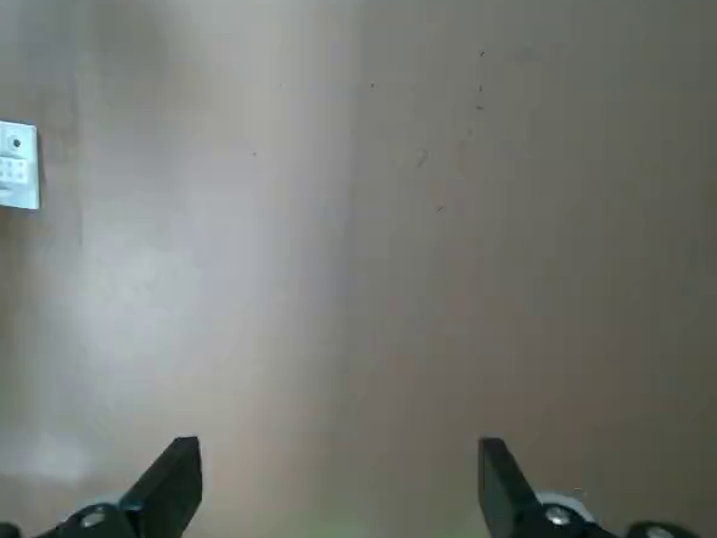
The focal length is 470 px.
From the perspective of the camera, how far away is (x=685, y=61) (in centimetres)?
49.6

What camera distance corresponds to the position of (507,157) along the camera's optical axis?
53.0 centimetres

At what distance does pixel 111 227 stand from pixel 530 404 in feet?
1.85

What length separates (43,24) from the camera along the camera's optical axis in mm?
544

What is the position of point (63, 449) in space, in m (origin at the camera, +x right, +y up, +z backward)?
(-0.406, -0.250, -0.649)

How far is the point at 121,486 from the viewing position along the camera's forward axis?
0.65 meters

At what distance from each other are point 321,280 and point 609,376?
1.225 feet

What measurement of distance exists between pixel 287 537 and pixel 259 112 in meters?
0.57

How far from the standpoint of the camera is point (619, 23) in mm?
495

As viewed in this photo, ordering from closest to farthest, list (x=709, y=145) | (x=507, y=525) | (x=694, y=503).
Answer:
1. (x=507, y=525)
2. (x=709, y=145)
3. (x=694, y=503)

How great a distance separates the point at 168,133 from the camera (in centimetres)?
55.5

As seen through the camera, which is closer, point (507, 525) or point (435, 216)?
point (507, 525)

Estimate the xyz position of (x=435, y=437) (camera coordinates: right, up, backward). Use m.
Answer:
(0.100, -0.219, -0.604)

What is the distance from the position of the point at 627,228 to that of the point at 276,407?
481mm

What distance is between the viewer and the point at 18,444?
0.65m

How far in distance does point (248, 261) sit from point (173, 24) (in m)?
0.28

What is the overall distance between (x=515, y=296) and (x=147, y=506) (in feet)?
1.68

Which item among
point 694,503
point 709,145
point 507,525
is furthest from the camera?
point 694,503

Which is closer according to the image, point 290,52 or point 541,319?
point 290,52

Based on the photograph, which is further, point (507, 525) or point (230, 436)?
point (230, 436)

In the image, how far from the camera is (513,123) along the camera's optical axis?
1.715 ft

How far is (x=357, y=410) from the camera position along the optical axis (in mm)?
605

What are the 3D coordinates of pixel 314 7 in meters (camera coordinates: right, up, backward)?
(-0.048, 0.284, -0.517)
